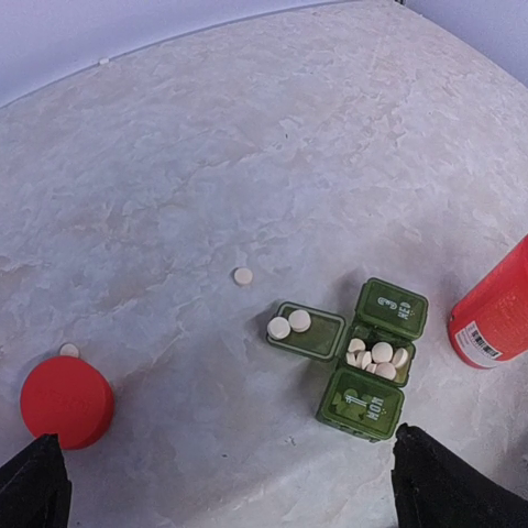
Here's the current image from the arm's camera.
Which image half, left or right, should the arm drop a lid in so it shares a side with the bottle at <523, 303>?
right
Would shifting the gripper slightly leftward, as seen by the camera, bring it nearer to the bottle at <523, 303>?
no
